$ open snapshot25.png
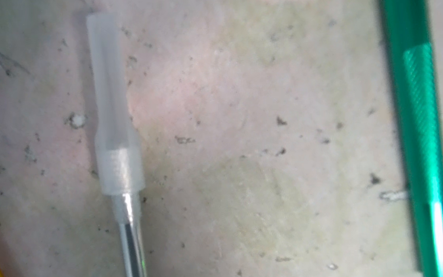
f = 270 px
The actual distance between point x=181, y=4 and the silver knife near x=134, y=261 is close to 7 centimetres.
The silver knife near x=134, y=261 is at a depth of 7 centimetres.
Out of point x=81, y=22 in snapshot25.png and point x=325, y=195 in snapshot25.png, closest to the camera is point x=81, y=22 in snapshot25.png.
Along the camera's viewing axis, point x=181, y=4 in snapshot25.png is 7 centimetres out.
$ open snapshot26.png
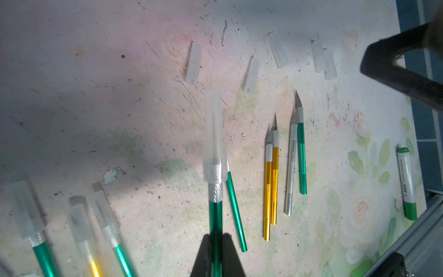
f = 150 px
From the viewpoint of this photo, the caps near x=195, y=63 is 16 centimetres away.
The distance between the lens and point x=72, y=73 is 13 centimetres.
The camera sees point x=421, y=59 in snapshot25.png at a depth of 8 centimetres.
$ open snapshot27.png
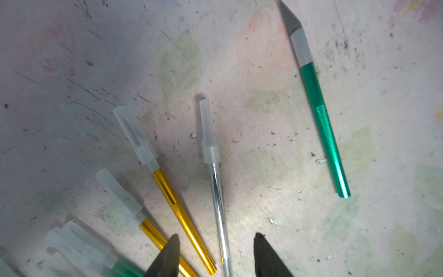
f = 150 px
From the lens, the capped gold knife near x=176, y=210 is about 12 centimetres away.
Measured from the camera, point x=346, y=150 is 11 centimetres away.
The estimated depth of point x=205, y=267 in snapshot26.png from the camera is 7 centimetres.
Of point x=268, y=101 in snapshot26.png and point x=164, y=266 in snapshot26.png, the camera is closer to point x=164, y=266 in snapshot26.png.
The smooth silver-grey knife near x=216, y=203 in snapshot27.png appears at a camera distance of 12 centimetres.
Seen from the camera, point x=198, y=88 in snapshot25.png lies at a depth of 8 centimetres.
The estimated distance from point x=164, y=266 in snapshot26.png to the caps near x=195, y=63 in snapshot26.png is 20 centimetres.
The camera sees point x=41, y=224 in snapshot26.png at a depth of 12 centimetres.
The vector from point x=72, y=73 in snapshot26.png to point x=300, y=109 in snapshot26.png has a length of 24 centimetres.
